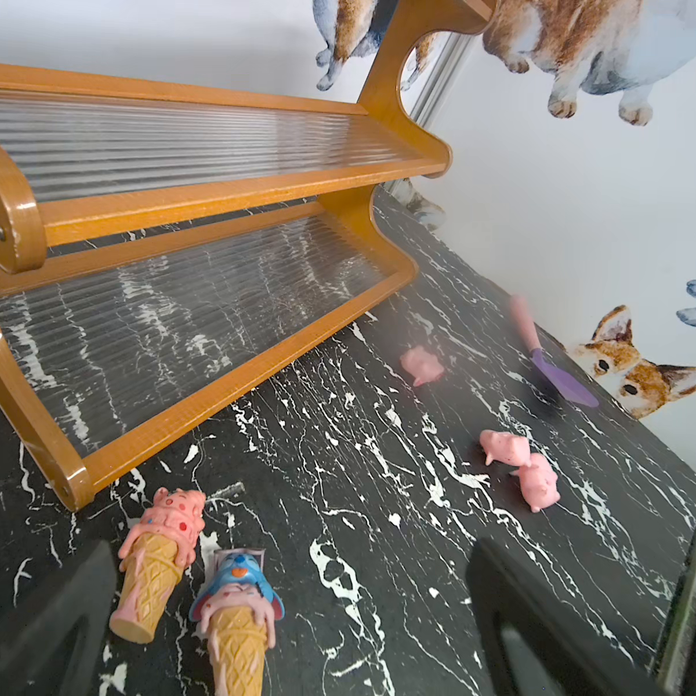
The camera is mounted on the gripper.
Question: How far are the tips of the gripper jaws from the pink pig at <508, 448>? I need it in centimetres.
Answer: 35.6

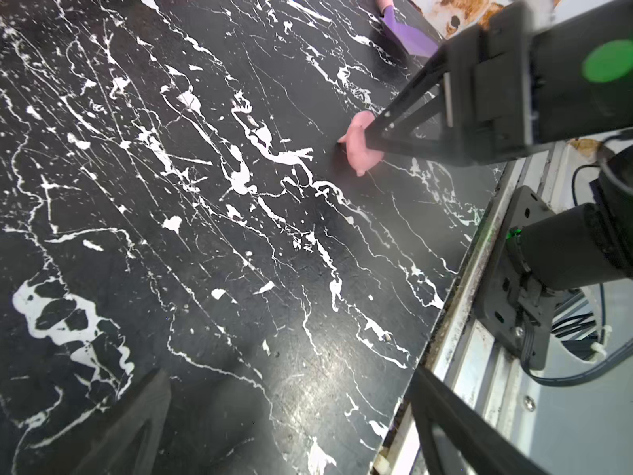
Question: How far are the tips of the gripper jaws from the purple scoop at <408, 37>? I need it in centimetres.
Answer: 40.3

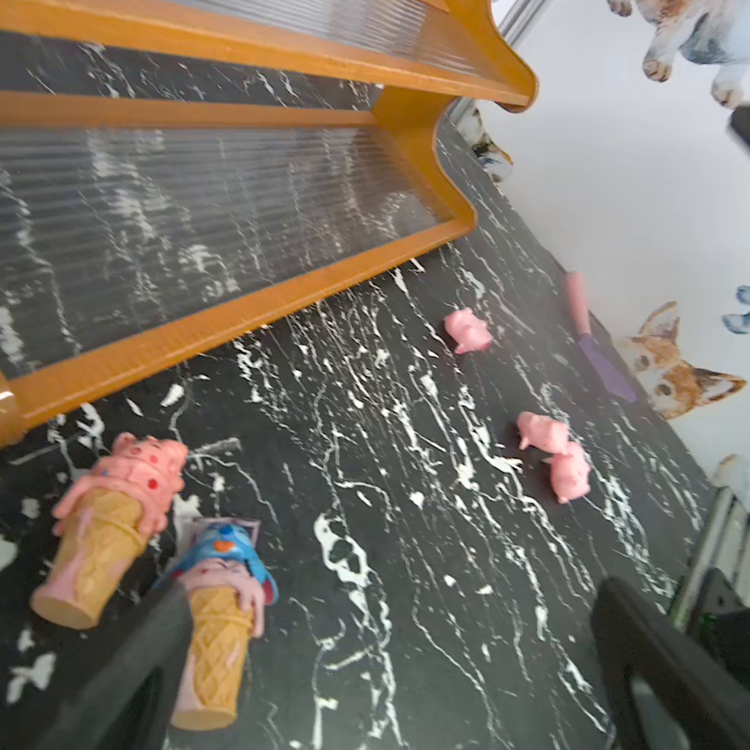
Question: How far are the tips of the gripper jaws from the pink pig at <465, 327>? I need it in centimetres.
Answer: 34.5

